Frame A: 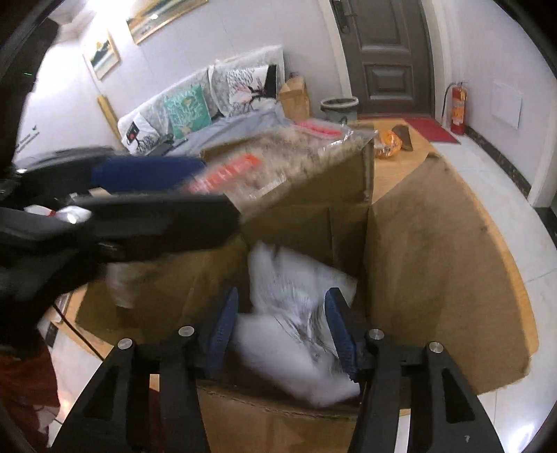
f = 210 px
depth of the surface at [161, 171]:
0.09 m
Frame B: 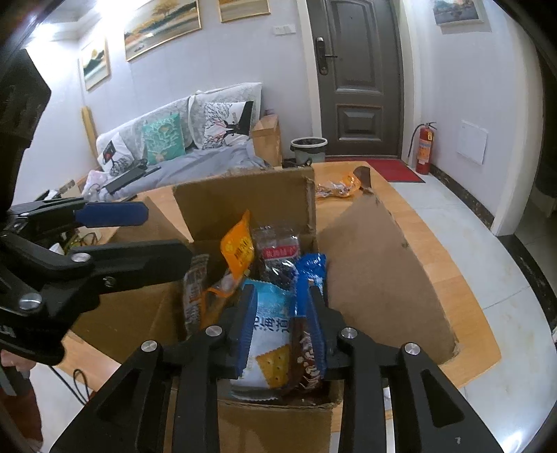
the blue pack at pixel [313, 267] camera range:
0.16 m
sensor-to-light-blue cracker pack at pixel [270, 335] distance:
0.14 m
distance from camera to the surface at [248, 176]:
0.17 m
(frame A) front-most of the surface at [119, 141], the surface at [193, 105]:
the surface at [193, 105]
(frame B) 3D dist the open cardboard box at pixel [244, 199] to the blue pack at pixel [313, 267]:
0.08 m
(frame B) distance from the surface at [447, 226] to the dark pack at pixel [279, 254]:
1.36 m
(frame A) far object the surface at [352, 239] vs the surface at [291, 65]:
the surface at [291, 65]
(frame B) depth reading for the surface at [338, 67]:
1.40 m
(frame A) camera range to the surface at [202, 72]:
1.23 m
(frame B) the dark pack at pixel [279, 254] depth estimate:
0.18 m
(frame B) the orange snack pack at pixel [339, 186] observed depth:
0.48 m
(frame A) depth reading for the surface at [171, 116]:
1.39 m
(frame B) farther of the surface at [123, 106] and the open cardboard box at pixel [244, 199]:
the surface at [123, 106]
